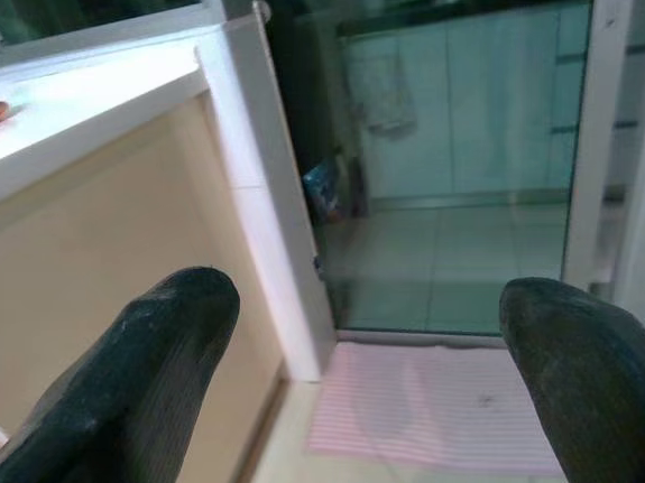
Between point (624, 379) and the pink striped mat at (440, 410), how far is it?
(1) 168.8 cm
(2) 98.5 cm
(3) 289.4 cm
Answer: 2
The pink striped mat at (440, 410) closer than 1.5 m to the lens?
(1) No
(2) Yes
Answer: 2
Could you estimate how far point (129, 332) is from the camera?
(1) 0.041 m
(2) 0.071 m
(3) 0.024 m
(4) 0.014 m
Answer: 2
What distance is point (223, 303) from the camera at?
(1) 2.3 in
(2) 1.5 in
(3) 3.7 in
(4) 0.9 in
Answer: 3
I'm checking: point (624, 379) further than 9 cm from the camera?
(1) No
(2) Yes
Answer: 1
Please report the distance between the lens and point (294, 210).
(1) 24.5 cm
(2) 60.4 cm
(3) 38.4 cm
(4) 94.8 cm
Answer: 4
